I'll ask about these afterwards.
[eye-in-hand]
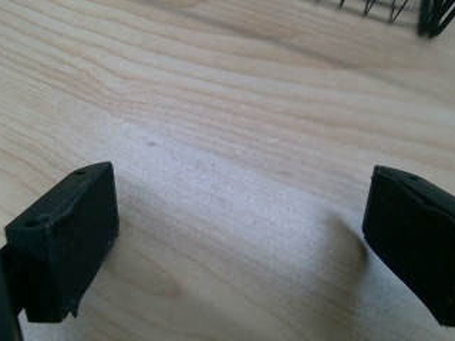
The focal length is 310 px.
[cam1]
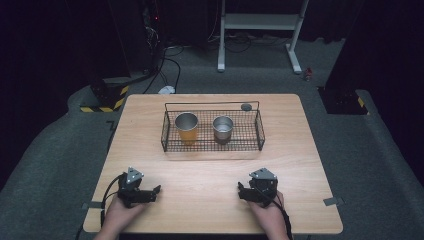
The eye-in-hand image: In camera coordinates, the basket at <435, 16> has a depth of 151mm.
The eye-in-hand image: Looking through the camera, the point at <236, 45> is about 144mm away.
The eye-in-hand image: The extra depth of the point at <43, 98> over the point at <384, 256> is 37mm.
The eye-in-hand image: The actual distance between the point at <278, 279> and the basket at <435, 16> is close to 147mm.
